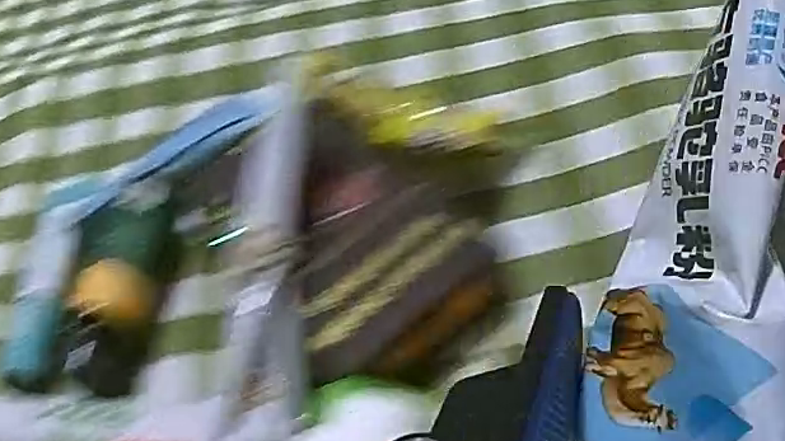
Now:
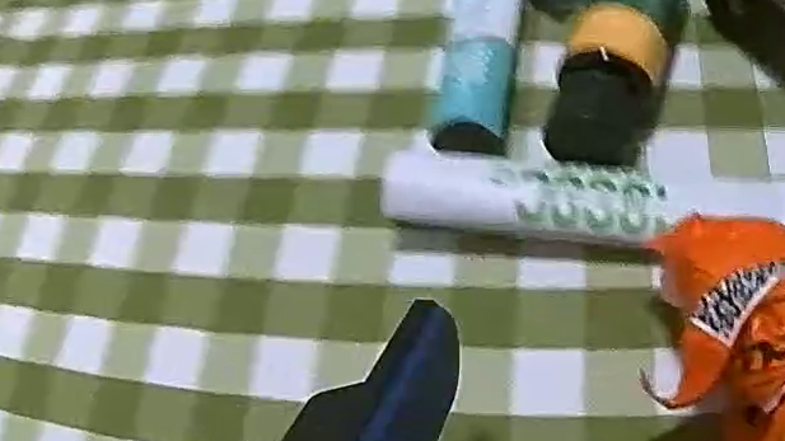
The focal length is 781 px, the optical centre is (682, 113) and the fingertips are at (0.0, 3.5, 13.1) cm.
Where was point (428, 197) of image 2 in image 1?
out of view
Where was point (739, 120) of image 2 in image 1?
[208, 344]
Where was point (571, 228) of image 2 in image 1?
out of view
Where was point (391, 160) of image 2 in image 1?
out of view
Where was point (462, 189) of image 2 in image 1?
[7, 428]
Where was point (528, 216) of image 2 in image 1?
out of view
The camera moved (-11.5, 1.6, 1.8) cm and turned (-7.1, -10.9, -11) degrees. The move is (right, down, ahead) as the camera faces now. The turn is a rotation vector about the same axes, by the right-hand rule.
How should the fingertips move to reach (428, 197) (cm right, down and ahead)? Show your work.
In image 1: out of view, so can't triangulate
Depth: about 15.8 cm
Right of the camera: about -5.4 cm
Down from the camera: about 1.8 cm
From the fingertips = (right, down, depth) - fingertips = (-5.4, 1.8, 15.8) - (0.0, 3.5, 13.1) = (-5.4, -1.7, 2.7) cm
Between the fingers? no
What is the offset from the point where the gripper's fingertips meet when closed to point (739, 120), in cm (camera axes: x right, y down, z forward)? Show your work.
In image 1: (208, 344)
Lens distortion: too large to triangulate
Depth: about 19.2 cm
Right of the camera = (x - centre x) * depth / focal length = (739 - 682) * 19.2 / 781 = 1.4 cm
Down from the camera = (y - centre y) * depth / focal length = (120 - 113) * 19.2 / 781 = 0.2 cm
From the fingertips = (right, down, depth) - fingertips = (1.4, 0.2, 19.2) - (0.0, 3.5, 13.1) = (1.4, -3.3, 6.1) cm
Between the fingers? no
